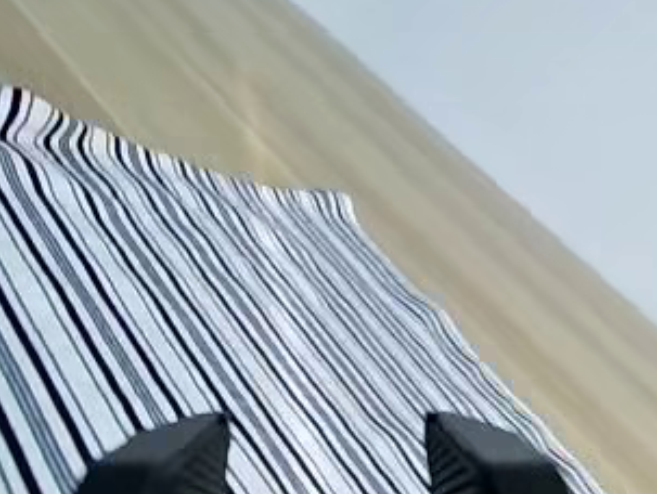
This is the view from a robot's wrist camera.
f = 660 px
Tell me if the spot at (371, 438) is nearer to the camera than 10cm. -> No.
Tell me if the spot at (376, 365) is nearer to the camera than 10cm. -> No.
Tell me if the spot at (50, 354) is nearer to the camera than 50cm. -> Yes.
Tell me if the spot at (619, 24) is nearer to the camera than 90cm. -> Yes.
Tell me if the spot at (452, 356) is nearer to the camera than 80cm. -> Yes.
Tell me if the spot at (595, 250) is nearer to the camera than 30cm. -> No.
